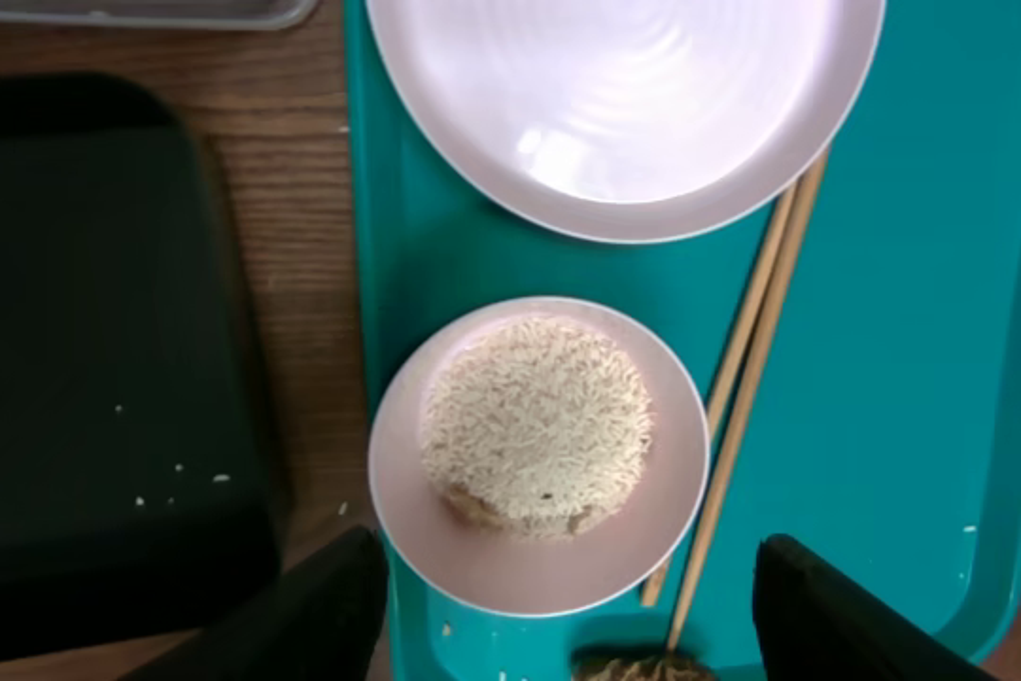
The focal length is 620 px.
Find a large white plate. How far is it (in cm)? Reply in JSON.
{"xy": [632, 114], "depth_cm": 23.7}
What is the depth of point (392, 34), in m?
0.207
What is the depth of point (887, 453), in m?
0.288
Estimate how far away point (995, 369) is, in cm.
28.8
